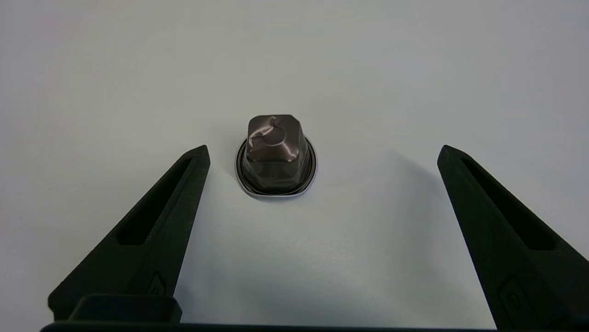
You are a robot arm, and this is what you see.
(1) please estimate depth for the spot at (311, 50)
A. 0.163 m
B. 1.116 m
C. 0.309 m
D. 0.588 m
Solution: A
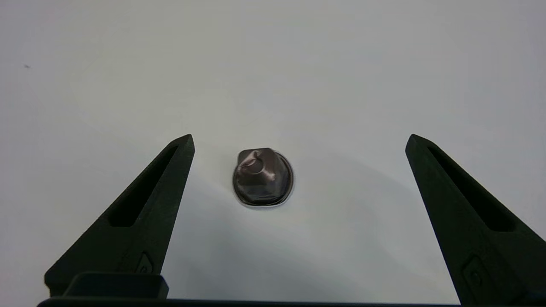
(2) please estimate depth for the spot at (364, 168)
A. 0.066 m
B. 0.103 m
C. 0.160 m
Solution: C
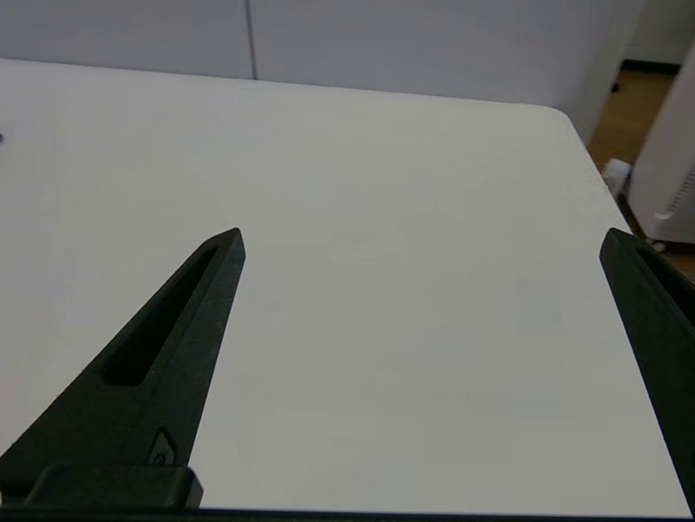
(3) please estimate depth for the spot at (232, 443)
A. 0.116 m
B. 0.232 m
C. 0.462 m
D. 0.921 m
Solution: B
